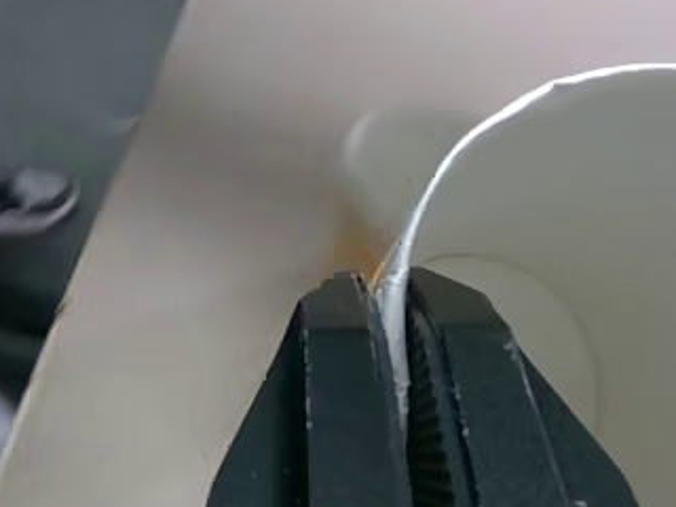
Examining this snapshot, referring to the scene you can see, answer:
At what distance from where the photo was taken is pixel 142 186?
1.255ft

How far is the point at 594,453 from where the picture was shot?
6.8 cm

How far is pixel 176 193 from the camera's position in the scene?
38.5cm

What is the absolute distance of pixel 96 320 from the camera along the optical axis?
33.7 cm

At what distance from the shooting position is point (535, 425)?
6.8 cm

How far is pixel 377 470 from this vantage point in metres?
0.064

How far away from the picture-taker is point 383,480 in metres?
0.063

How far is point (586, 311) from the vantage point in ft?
0.481

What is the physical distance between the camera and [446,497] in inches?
2.54
